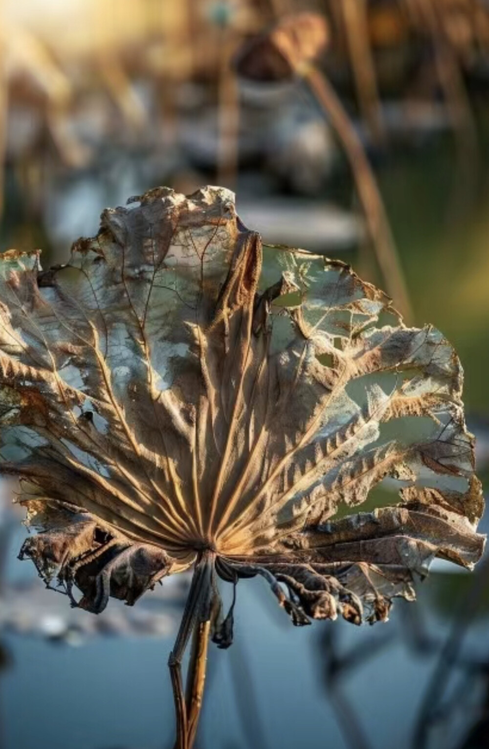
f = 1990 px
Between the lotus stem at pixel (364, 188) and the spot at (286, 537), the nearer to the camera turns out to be the spot at (286, 537).
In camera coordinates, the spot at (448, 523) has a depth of 94.3 cm.
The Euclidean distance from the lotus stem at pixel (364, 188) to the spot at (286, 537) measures 116.4 cm.
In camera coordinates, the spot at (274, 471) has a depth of 95.0 cm.
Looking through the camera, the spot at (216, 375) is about 95.2 cm away.
